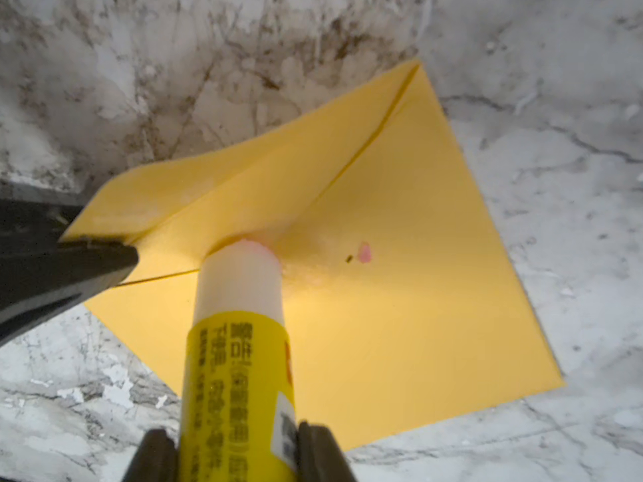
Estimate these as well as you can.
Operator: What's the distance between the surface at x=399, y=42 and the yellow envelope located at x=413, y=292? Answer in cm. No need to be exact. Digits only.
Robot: 6
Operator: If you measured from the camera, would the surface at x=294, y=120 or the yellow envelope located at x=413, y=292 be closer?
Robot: surface at x=294, y=120
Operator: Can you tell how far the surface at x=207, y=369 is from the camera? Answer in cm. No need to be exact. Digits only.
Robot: 8
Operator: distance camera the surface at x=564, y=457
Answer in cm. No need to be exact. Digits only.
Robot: 18
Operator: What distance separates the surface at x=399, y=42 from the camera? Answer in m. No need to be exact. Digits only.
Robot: 0.10
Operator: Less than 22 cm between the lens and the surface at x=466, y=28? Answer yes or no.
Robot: Yes.
